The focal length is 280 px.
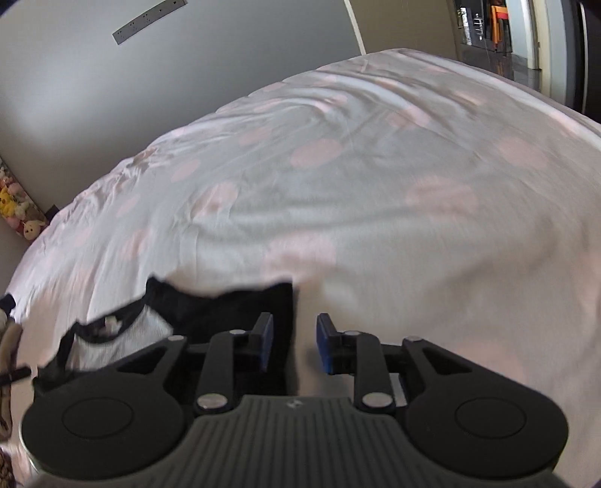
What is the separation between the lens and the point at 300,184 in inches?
12.72

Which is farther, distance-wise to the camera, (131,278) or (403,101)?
(403,101)

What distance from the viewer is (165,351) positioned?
0.079 meters

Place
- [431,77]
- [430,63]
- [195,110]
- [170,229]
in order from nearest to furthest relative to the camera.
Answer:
[170,229]
[431,77]
[430,63]
[195,110]

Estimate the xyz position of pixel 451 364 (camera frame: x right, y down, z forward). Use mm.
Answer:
(47, 34, 72)

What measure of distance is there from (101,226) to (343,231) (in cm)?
51.5

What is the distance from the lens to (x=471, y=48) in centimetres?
205.8

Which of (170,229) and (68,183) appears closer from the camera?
(170,229)

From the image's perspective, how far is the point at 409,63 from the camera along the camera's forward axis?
1.732 ft

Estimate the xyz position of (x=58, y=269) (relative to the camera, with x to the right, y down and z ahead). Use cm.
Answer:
(-53.0, 3.7, 46.1)

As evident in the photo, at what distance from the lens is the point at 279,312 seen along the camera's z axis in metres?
0.201

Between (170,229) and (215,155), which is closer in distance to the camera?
(170,229)

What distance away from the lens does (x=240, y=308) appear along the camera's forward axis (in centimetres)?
20.1

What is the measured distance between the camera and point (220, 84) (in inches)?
49.22

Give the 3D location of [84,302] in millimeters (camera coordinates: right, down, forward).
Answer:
(-329, 77, 341)

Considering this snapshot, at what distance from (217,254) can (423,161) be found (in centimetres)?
24.9

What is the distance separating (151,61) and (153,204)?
122.8cm

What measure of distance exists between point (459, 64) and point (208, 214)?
0.632m

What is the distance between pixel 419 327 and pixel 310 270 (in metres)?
0.103

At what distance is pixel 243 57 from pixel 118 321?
4.618ft

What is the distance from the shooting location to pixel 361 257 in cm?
22.9

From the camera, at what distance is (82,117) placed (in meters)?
1.139

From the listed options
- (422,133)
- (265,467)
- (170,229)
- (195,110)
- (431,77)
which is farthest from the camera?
(195,110)
